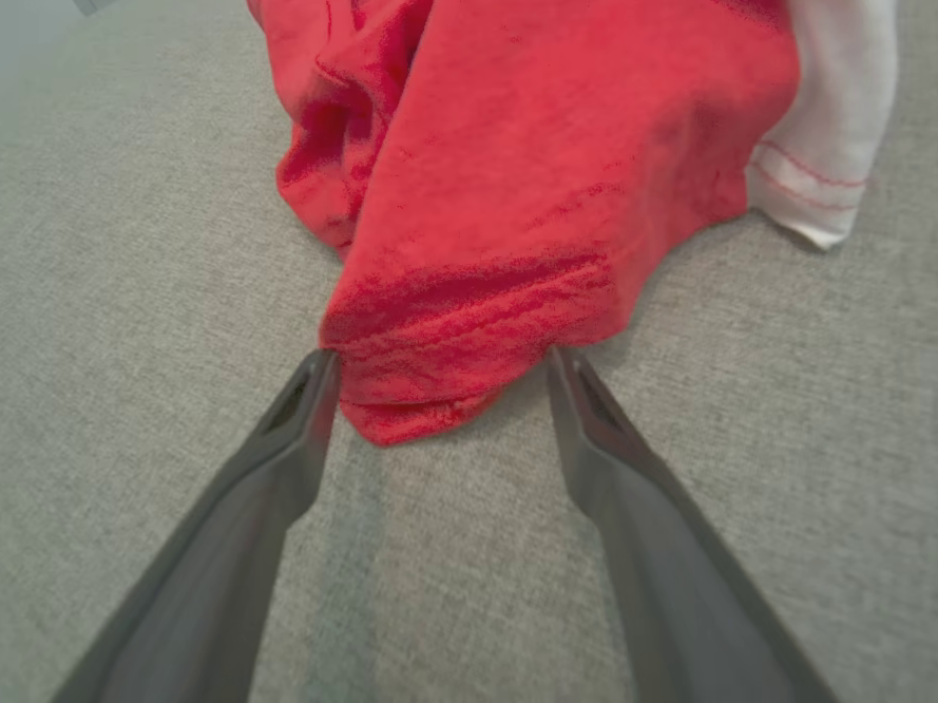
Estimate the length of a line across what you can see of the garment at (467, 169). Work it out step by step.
Actual size: about 12.2 cm
Edges: (287, 200), (780, 118)
Size in the image = sqrt((780 - 287)^2 + (200 - 118)^2) = 500 px
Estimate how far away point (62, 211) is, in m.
0.218
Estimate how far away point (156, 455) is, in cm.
13.4
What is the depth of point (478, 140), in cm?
9.4
